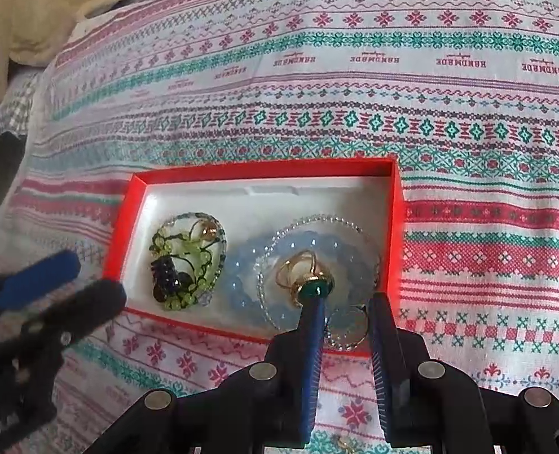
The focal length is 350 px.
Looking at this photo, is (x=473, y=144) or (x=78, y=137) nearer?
(x=473, y=144)

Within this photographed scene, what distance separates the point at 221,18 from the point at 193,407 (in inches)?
15.42

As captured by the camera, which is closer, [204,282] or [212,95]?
[204,282]

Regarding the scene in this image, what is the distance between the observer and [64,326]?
0.118 meters

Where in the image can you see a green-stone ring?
(318, 288)

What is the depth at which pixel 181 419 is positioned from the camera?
0.232 ft

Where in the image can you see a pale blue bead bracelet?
[245, 265]

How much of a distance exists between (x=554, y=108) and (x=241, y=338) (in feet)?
0.840

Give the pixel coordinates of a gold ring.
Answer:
[350,330]

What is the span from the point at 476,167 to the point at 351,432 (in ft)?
0.573

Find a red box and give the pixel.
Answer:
(262, 170)

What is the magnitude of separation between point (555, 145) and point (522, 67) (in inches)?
2.98

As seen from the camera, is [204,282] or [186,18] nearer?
[204,282]

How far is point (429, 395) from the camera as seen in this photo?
0.067 meters

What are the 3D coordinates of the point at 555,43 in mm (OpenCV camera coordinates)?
(214, -150, 184)

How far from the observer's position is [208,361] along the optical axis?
0.208 meters

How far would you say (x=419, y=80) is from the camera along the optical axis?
9.23 inches

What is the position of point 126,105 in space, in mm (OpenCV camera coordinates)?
(-192, -142, 375)

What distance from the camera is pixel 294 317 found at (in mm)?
162

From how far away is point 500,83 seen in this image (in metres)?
0.207

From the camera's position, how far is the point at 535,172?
17.1 centimetres
